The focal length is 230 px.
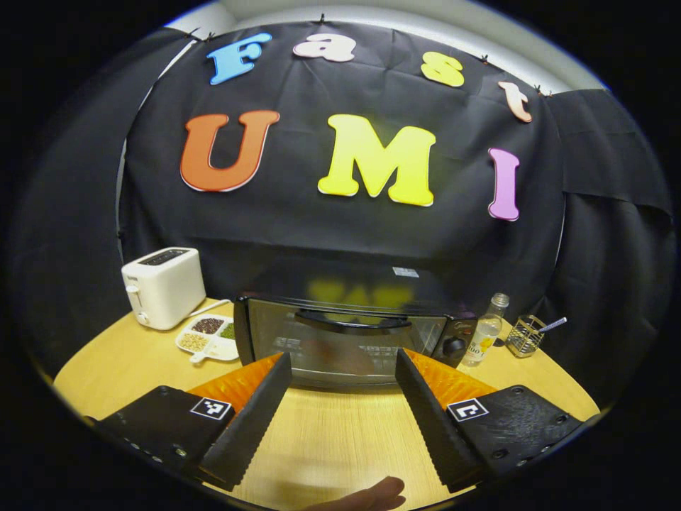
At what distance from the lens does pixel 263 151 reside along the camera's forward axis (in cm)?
52.2

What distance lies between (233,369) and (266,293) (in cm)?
20.7

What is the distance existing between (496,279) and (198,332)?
0.887 m

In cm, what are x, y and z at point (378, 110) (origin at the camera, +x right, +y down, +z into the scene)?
(10.7, -49.1, 53.8)

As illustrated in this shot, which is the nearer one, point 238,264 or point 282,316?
point 282,316

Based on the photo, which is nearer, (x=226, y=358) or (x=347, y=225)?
(x=226, y=358)

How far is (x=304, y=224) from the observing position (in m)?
0.573

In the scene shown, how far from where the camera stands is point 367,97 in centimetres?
52.2

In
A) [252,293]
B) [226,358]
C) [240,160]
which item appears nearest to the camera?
[252,293]

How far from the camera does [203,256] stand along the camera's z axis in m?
0.547

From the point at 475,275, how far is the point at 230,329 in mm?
720

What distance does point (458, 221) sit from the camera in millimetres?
601

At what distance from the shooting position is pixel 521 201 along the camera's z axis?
0.594m

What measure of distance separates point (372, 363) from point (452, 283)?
0.482 m

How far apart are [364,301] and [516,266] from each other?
721 mm

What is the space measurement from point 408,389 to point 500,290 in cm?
78.1

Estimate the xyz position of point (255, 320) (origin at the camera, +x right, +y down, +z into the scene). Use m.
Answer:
(-0.105, 0.090, 0.256)

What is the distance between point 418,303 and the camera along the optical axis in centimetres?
27.4

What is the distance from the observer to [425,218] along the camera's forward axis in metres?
0.596

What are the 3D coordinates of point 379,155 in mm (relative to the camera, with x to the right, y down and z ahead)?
(106, -316, 564)

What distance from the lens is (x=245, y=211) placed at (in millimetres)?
545

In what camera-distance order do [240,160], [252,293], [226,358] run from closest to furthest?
[252,293] → [226,358] → [240,160]

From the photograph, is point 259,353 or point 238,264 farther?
point 238,264
